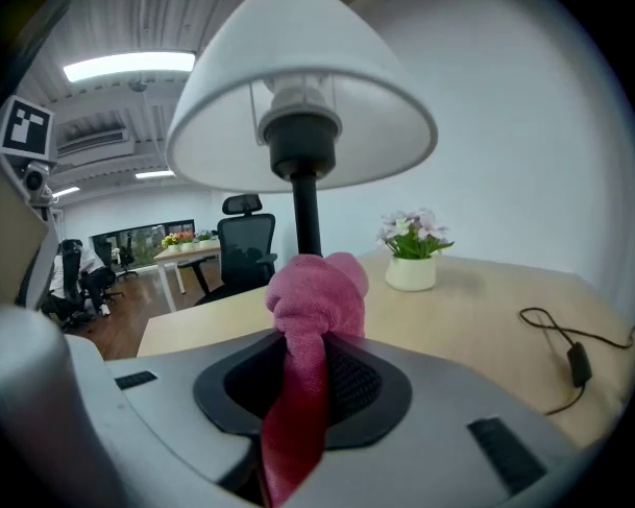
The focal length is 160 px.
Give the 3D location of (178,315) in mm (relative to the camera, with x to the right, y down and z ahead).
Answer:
(-312, 141, 267)

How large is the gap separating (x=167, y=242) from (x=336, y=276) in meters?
1.730

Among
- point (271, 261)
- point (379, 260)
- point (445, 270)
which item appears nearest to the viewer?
point (445, 270)

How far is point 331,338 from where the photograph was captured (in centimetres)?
8.9

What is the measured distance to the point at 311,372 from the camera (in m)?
0.084

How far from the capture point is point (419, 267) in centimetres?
33.7

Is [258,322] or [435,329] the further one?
[258,322]

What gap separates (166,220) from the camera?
11.014 ft

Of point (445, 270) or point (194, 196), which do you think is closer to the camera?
point (445, 270)

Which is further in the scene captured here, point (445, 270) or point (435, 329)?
point (445, 270)

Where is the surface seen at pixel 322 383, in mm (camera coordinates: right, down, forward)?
(4, 82, 83)

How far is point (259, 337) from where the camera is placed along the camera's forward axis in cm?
8.5

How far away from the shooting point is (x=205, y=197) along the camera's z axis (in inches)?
161.19

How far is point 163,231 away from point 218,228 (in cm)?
426.1

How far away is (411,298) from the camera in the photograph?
0.321 metres

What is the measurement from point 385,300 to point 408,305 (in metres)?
0.050

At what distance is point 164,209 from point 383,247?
17.831 feet

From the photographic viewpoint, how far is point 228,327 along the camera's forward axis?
0.255m

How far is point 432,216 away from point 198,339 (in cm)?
53.0

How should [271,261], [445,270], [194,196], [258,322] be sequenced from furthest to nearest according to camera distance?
[194,196], [271,261], [445,270], [258,322]

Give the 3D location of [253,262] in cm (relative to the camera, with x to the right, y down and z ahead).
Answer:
(-50.5, 6.7, 118.7)

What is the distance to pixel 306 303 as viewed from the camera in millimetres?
95

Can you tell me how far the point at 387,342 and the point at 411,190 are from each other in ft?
2.454
